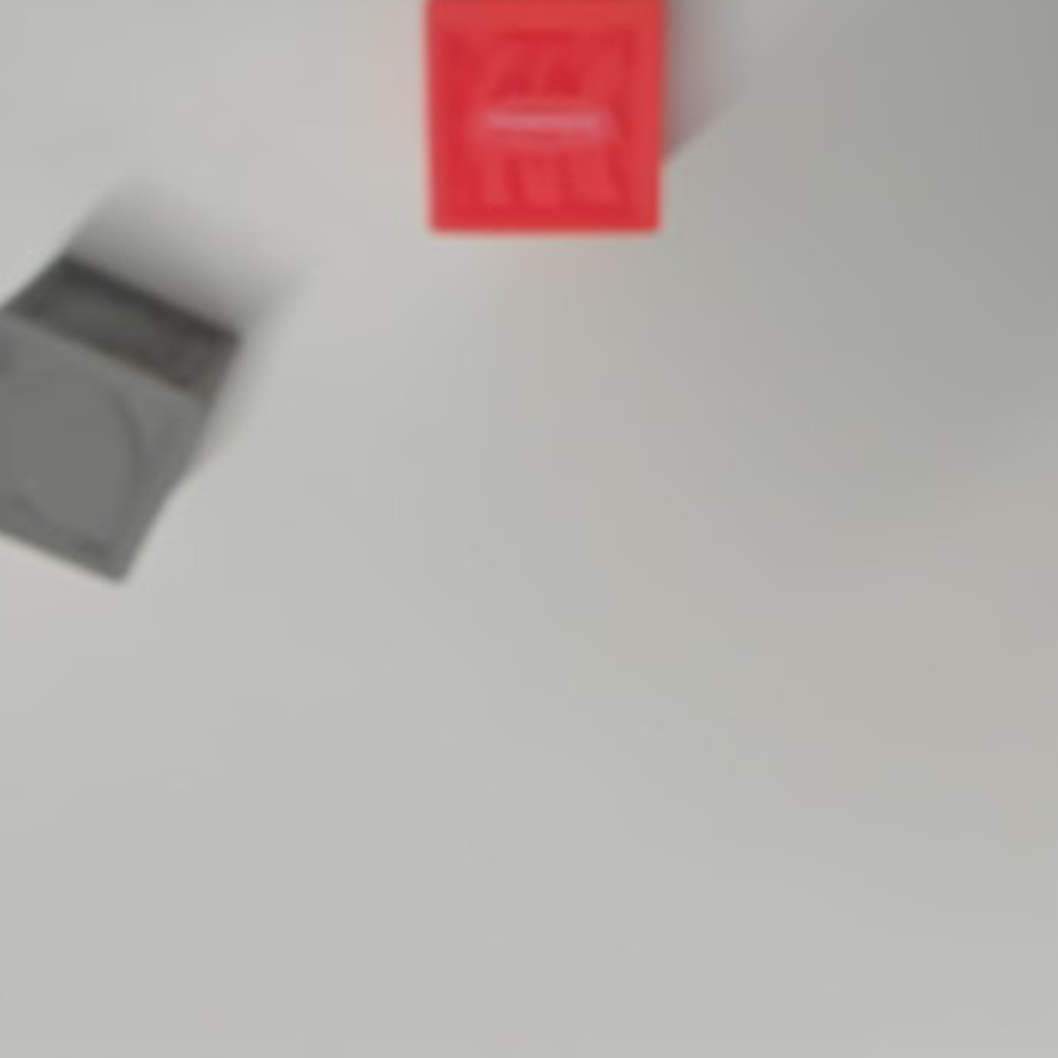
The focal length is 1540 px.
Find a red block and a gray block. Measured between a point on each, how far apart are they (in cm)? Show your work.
Red block: at (542, 65), depth ≈ 34.8 cm
Gray block: at (96, 377), depth ≈ 37.1 cm
Offset in the image plane ≈ 12.8 cm
Depth offset = 37.1 − 34.8 = 2.3 cm
Distance = √(offset in the image plane² + depth offset²) = √(12.8² + 2.3²) = 13.0 cm
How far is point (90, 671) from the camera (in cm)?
45.3
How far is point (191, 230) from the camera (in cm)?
41.2
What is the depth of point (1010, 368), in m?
0.420
